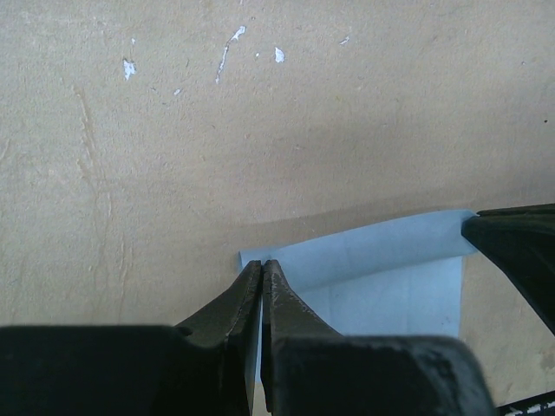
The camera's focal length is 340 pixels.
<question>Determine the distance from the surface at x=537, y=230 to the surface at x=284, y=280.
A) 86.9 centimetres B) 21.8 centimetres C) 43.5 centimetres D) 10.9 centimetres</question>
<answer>D</answer>
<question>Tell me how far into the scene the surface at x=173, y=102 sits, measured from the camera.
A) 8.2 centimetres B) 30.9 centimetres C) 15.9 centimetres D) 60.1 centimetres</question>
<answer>C</answer>
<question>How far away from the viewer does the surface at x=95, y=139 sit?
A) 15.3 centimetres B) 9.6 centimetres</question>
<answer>A</answer>
